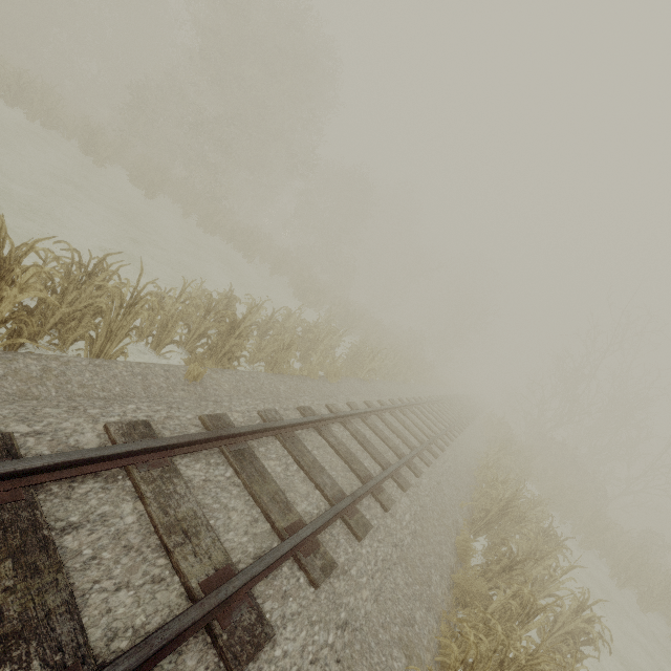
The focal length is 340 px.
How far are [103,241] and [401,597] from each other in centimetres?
1181

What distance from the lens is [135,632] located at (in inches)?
89.8

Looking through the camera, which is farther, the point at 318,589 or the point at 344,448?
the point at 344,448

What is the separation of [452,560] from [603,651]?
23.1 ft

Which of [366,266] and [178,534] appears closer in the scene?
[178,534]

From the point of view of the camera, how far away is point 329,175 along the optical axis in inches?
1312

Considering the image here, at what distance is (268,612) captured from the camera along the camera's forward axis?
9.81ft

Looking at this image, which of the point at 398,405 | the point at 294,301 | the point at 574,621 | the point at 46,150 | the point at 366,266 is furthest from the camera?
the point at 366,266

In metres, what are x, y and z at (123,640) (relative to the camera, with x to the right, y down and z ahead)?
(-1.40, 2.01, 2.21)

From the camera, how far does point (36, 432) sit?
2973mm

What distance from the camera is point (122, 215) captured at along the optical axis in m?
13.5

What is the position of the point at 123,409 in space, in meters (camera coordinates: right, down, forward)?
(-2.45, 0.85, 3.87)

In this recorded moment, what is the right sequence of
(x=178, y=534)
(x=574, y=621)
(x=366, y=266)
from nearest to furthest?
(x=178, y=534) → (x=574, y=621) → (x=366, y=266)

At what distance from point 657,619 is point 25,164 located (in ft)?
98.9

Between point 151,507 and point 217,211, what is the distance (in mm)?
19673

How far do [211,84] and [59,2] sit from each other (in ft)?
55.1

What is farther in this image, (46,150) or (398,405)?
(46,150)

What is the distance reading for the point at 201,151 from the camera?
78.0ft

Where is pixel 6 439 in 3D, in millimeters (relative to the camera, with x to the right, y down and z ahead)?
(-2656, 843, 2711)

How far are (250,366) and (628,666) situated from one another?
13.2m

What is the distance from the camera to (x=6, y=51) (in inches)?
1030

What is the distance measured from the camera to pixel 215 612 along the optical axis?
263 centimetres

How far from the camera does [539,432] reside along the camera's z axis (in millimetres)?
27156
